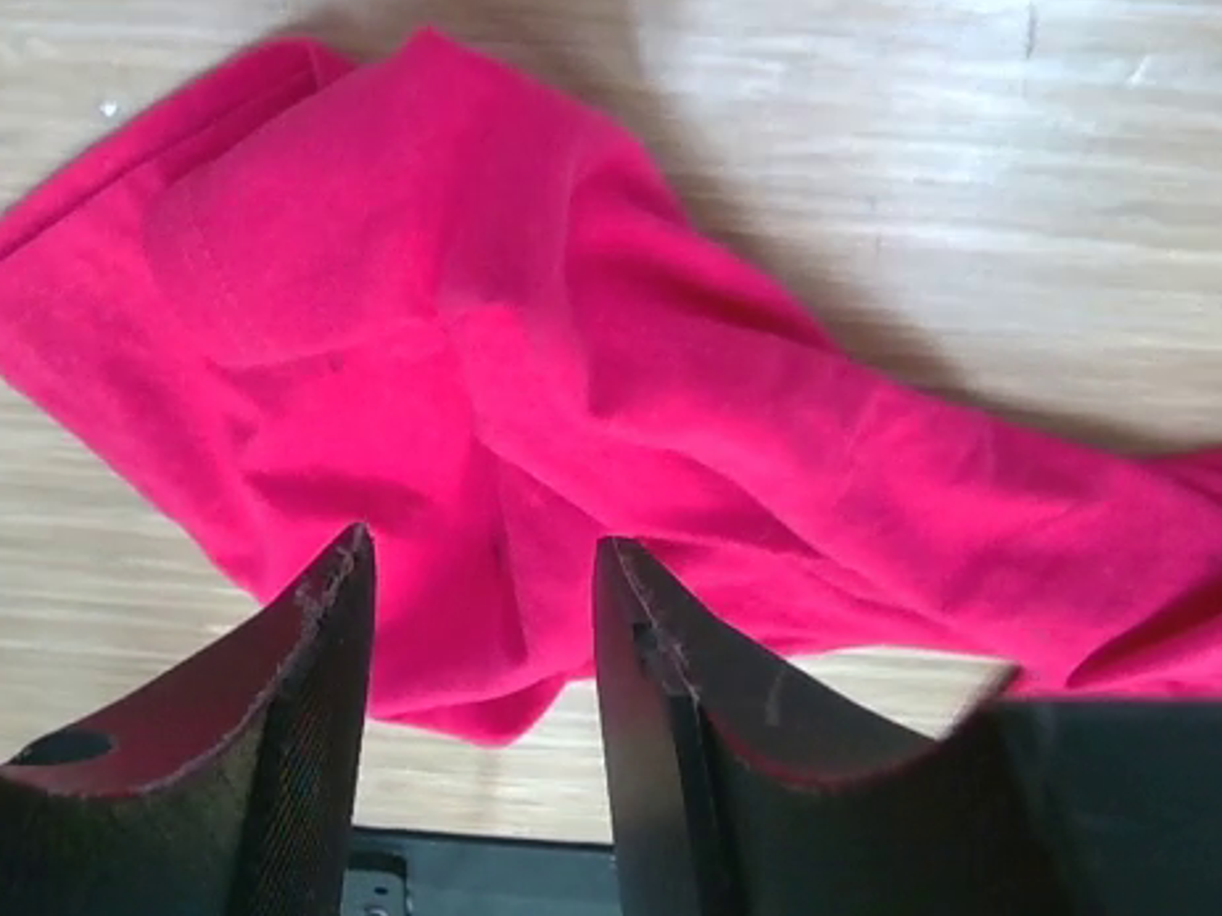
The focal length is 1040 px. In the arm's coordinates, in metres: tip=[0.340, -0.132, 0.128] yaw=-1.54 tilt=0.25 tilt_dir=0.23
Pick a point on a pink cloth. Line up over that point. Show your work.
Pink cloth: pixel (402, 296)
Going straight down, the gripper lands at: (519, 207)
Offset right in the image ≈ -0.021 m
Offset up in the image ≈ 0.002 m
Image right, in the arm's axes = (cos(yaw), sin(yaw)) = (cos(-1.54), sin(-1.54)) = (0.031, -1.000)
Image up, in the arm's axes = (-sin(yaw), cos(yaw)) = (1.000, 0.031)
Move = offset right * image right + offset up * image up = -0.021 * (0.031, -1.000) + 0.002 * (1.000, 0.031) = (0.001, 0.021) m
New position = tip + move = (0.340, -0.132) + (0.001, 0.021) = (0.341, -0.111) m
Length of the move = sqrt(0.001^2 + 0.021^2) = 0.021 m
Lined up to begin with (within 0.02 m)? 0.021 >= 0.02, so no
